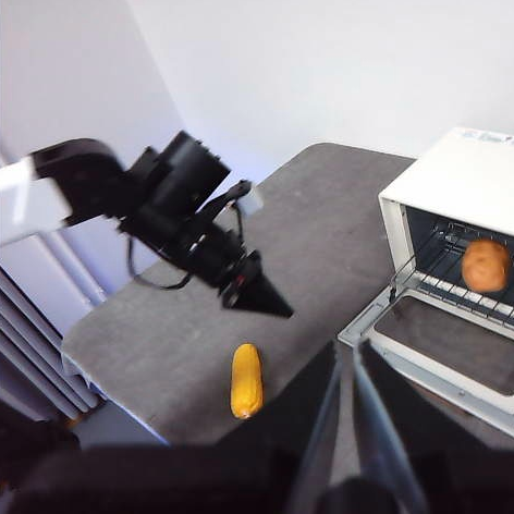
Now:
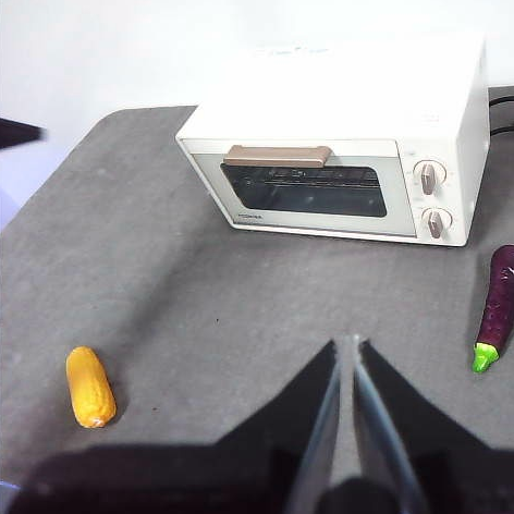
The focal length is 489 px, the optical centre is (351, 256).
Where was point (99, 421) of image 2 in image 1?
[247, 416]
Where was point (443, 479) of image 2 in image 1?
on the gripper
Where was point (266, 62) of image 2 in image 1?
[475, 143]
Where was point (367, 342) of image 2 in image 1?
[500, 434]
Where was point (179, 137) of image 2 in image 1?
[381, 196]
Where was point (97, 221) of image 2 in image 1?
[284, 236]
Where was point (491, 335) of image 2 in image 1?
out of view
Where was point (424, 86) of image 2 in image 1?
out of view
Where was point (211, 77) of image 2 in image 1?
[413, 135]
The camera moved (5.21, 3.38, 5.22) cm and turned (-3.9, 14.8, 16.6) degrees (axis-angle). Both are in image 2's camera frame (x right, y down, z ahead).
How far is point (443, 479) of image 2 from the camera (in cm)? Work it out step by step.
Match in image 1: it moves with the camera, so can't triangulate
Estimated depth: about 5.7 cm
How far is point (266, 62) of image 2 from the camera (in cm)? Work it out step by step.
Match in image 1: (475, 143)
Lens distortion: small
Corrected for the turn = (475, 143) rotated by (3.9, -14.8, -16.6) degrees = (307, 98)
Disparity in x = 307 - 266 = 41 px
Pixels from centre = 307 - 351 = -44 px
Depth = (focal length * move right - pixels from centre * move ahead) / disparity = (489 * 5.21 - (-44) * 5.22) / 41 = (2547.69 - (-229.68)) / 41 = 2777.37 / 41 = 67.7 cm
